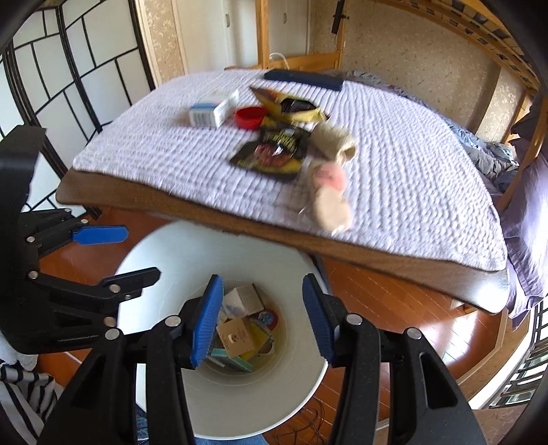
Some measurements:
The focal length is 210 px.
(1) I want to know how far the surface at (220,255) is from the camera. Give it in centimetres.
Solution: 32.8 centimetres
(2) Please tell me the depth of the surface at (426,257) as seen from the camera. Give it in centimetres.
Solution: 14.1 centimetres
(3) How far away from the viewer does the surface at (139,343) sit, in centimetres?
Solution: 6.4 centimetres
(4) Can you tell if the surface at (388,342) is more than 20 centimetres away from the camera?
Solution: no
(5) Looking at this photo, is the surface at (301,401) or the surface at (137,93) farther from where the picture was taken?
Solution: the surface at (137,93)
